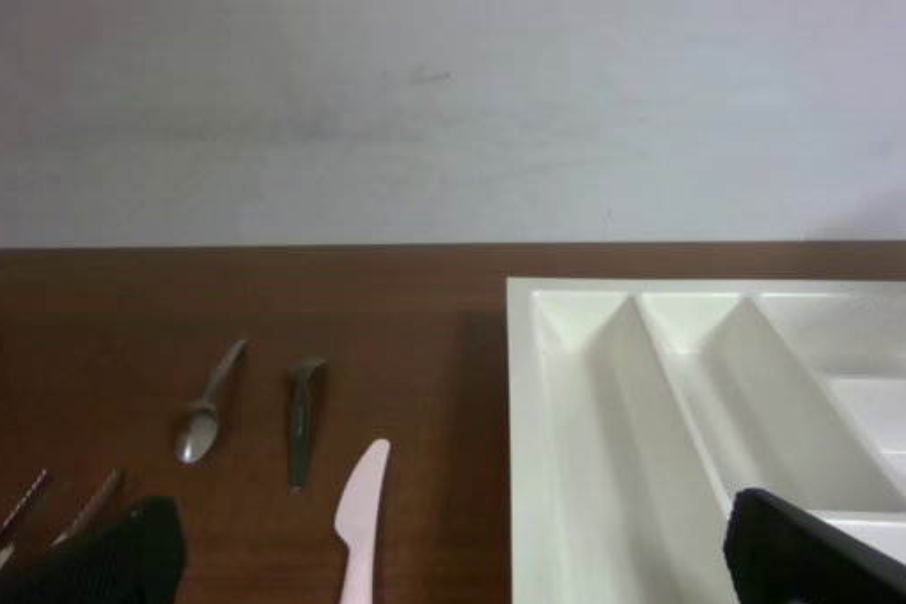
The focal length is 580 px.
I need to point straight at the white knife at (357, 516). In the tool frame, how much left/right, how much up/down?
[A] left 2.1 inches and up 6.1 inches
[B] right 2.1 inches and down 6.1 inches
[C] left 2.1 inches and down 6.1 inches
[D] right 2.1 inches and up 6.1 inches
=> [C]
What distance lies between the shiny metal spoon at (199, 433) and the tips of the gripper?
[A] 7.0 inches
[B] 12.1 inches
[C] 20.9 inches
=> [B]
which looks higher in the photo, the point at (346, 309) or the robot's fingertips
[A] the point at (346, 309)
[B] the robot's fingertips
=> [A]
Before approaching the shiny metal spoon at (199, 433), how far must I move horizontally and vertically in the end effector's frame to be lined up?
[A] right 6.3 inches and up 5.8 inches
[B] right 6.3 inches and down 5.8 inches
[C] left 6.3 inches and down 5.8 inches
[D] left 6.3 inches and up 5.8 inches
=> [C]
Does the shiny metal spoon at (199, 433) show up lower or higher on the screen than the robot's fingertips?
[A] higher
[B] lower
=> [A]
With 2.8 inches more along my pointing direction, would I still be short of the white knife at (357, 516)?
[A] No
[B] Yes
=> [B]
